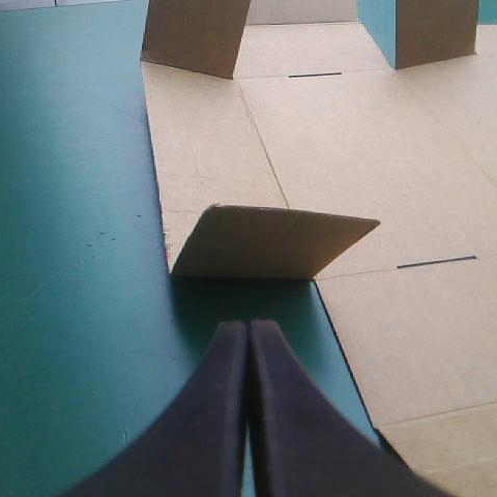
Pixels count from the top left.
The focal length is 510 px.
Q: How much farther forward along the gripper's pointing direction is the teal-green cover located at (42, 260) than the fingertips?
(A) 20.3 cm
(B) 11.4 cm
A: (A) 20.3 cm
Q: How far left or right should I steer the arm to line up with the teal-green cover located at (42, 260)?
(A) right by 13.1 cm
(B) left by 13.1 cm
A: (B) left by 13.1 cm
